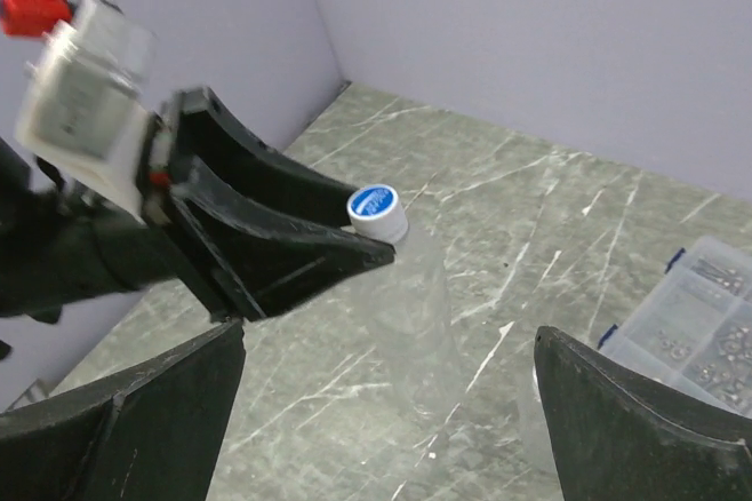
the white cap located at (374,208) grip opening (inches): 1.1
